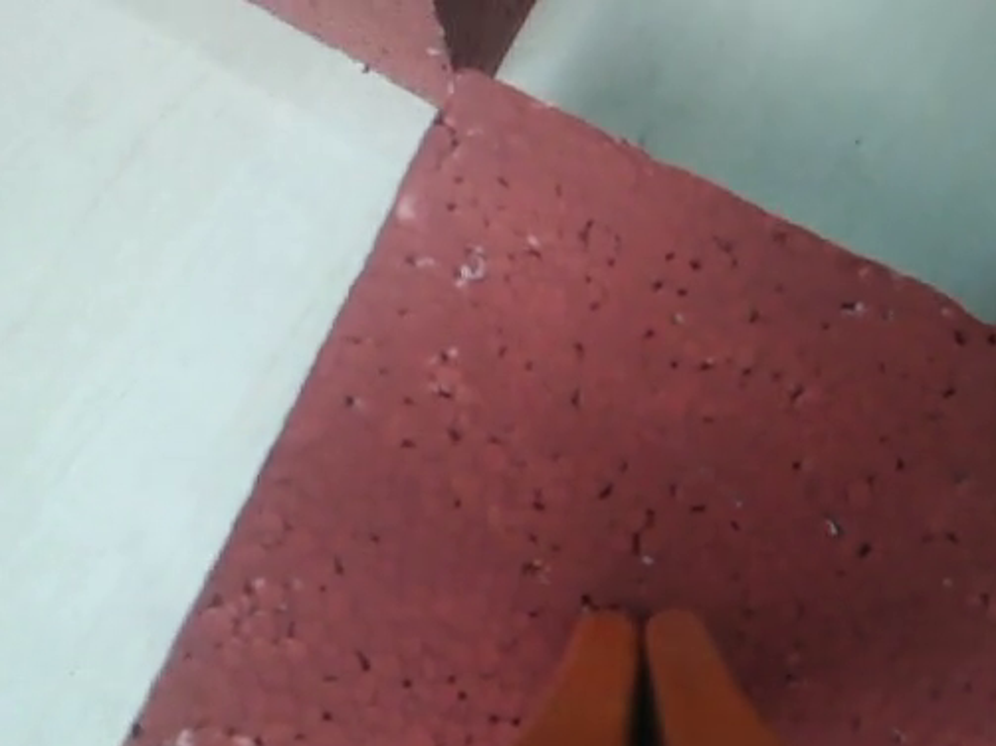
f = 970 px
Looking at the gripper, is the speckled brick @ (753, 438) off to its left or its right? Pretty sure it's right.
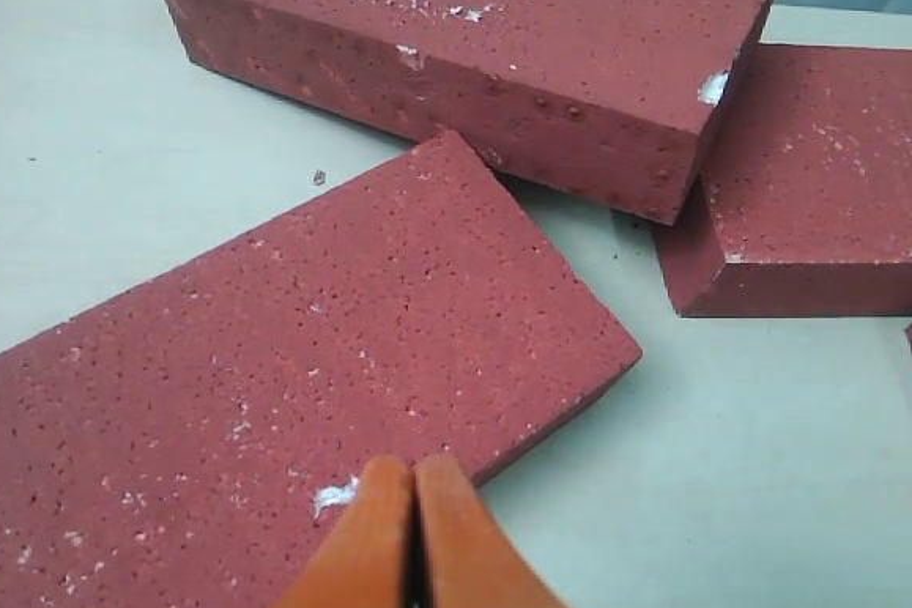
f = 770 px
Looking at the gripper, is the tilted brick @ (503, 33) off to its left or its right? Pretty sure it's right.
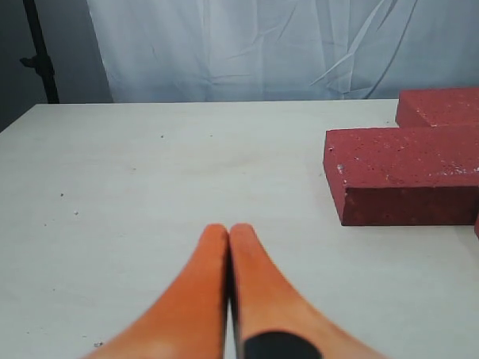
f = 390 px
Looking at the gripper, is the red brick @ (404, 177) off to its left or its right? Pretty sure it's right.
